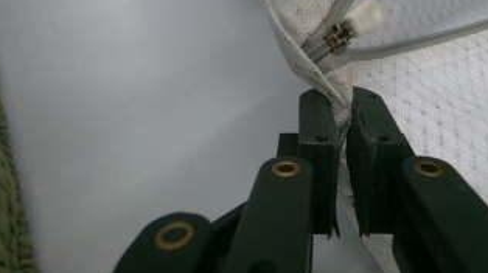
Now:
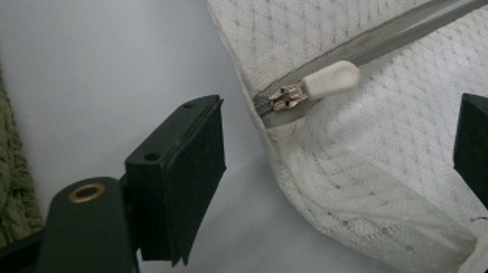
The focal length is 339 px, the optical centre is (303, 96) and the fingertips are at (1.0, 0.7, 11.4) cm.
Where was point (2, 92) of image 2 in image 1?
[6, 158]
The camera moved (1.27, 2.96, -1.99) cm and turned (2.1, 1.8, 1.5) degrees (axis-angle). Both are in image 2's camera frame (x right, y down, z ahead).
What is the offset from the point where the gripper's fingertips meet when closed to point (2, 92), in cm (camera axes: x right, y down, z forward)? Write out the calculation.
In image 1: (6, 158)
Lens distortion: small
With the camera's turn undone = (6, 158) rotated by (-2.1, -1.8, -1.5) degrees = (-14, 181)
Disparity in y = 181 - 92 = 89 px
Pixels from centre = 181 - 96 = 85 px
Depth = (focal length * move down - pixels from centre * move ahead) / disparity = (339 * 2.96 - 85 * (-1.99)) / 89 = (1003.44 - (-169.15)) / 89 = 1172.59 / 89 = 13.2 cm
Right of the camera ~ -11.9 cm
Down from the camera ~ -0.2 cm
Offset = (right, down, depth) - fingertips = (-11.9, -0.2, 13.2) - (1.0, 0.7, 11.4) = (-12.9, -0.9, 1.8) cm
If I closed now, would that point be between the fingertips? no
